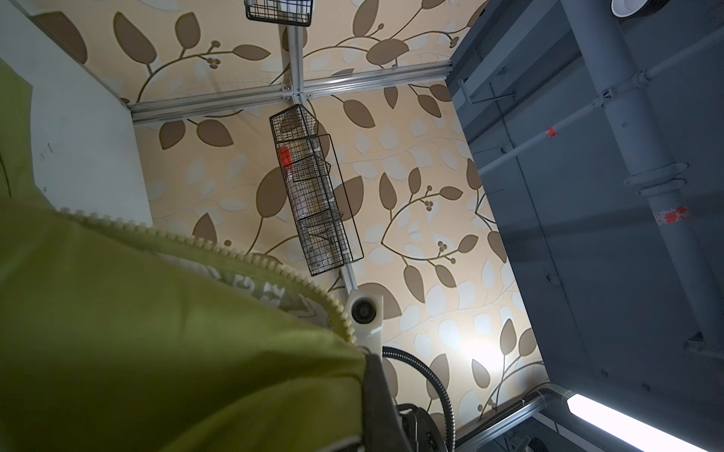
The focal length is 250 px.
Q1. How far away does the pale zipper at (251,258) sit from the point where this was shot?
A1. 0.118 meters

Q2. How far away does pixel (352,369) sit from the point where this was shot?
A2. 0.084 meters

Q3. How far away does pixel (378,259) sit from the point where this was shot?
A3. 0.739 meters

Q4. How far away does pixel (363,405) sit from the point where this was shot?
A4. 0.070 meters

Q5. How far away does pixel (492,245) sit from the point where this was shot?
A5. 0.826 meters

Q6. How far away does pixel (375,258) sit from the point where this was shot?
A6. 0.738 meters

